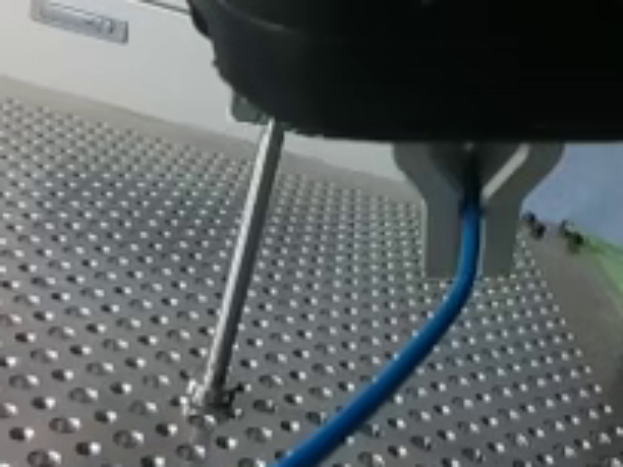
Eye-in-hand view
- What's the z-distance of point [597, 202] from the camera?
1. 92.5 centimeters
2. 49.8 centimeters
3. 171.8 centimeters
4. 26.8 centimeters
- 1
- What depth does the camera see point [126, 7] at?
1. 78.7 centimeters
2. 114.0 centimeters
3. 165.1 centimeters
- 2
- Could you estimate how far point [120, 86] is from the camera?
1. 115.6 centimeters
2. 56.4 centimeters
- 1
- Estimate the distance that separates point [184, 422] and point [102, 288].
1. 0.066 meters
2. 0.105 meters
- 2
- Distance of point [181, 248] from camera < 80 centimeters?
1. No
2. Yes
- 2
